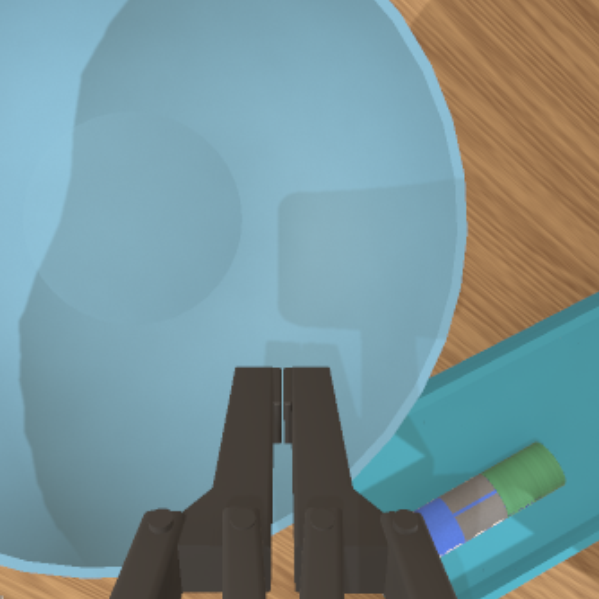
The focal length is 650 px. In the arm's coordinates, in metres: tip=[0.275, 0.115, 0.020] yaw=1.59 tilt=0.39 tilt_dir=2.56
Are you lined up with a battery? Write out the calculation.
Battery: at (492, 497)
Spot straight below the gripper: (242, 326)
Gap right in the picture ≈ 0.093 m
Gap up in the picture ≈ -0.069 m
Picture right, in the arm's axes = (cos(yaw), sin(yaw)) = (cos(1.59), sin(1.59)) = (-0.019, 1.000)
Picture up, in the arm's axes = (-sin(yaw), cos(yaw)) = (-1.000, -0.019)
Move = gap right × picture right + gap up × picture up = 0.093 × (-0.019, 1.000) + (-0.069) × (-1.000, -0.019) = (0.067, 0.094) m
Goal = tip + move = (0.275, 0.115) + (0.067, 0.094) = (0.342, 0.209) m
Length of the move = √(0.067² + 0.094²) = 0.115 m
Lined up (within 0.02 m)? 0.115 ≥ 0.02, so no
